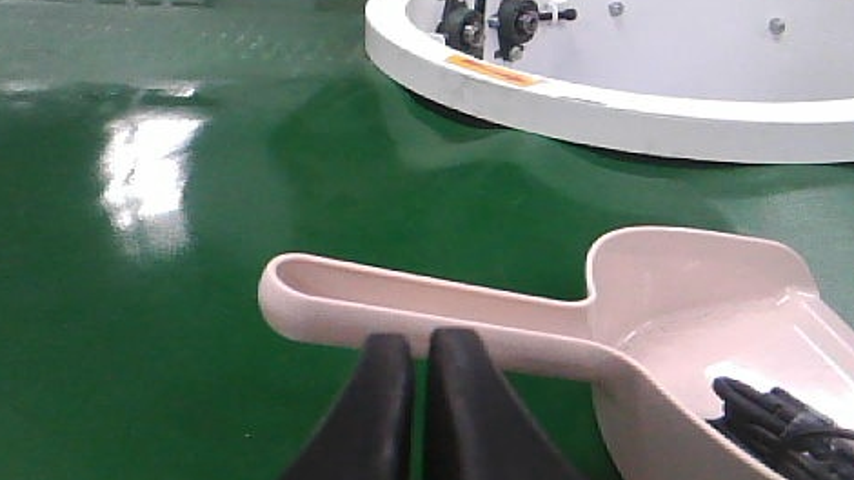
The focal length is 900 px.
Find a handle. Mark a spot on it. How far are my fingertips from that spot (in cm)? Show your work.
Where the fingertips would meet: pixel (418, 390), depth: about 12.0 cm
Handle: pixel (318, 300), depth: about 27.4 cm
Forward = object depth - fingertip depth = 27.4 - 12.0 = 15.4 cm
Right of the fingertips: about -3.0 cm
Down from the fingertips: about 1.1 cm
Distance = sqrt(forward^2 + right^2 + down^2) = sqrt(15.4^2 + (-3.0)^2 + 1.1^2) = 15.7 cm
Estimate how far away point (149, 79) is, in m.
0.74
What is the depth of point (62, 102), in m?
0.69
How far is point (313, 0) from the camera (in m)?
1.04
